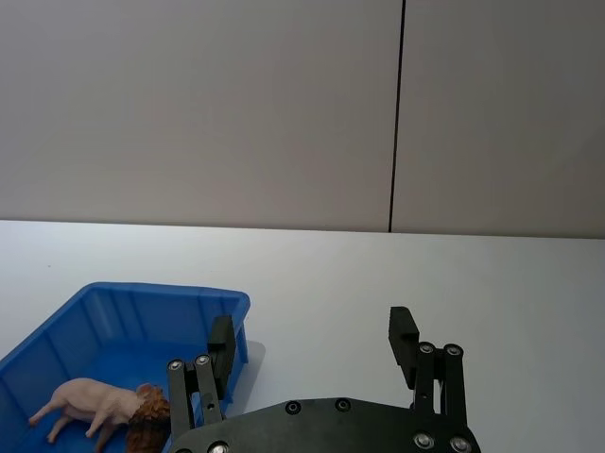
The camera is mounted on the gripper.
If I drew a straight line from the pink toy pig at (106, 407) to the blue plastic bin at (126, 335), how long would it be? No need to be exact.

about 4 inches

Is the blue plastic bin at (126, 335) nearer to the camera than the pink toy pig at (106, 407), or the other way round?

the pink toy pig

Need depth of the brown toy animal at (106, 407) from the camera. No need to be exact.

about 12 inches

